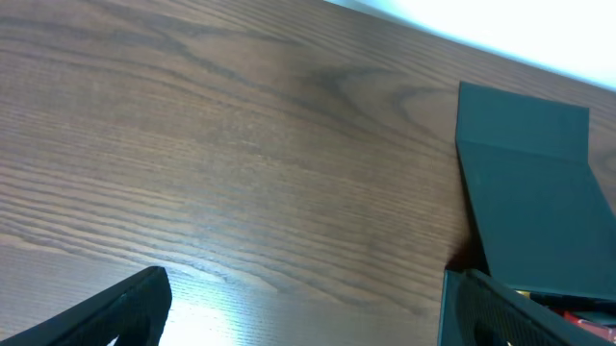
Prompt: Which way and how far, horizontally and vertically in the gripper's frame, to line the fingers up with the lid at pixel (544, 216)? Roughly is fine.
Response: You'd move 27 centimeters to the right and 13 centimeters down.

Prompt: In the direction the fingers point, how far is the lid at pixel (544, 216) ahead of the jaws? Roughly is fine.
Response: About 23 centimeters along the axis.

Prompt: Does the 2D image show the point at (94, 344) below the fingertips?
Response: Yes.

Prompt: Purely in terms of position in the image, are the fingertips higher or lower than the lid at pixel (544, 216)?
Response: In the image, the fingertips appear lower than the lid at pixel (544, 216).

